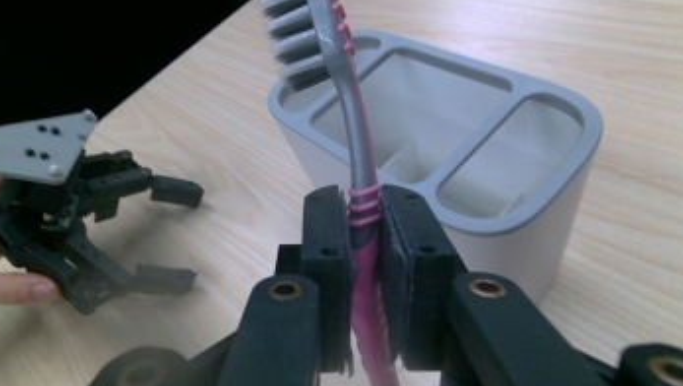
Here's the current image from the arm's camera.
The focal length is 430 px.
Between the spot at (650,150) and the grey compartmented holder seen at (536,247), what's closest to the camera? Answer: The grey compartmented holder seen at (536,247)
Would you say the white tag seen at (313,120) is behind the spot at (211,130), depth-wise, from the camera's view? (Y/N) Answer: I can't answer that: there isn't a white tag in the photo.
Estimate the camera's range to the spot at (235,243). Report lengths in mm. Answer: 321 millimetres
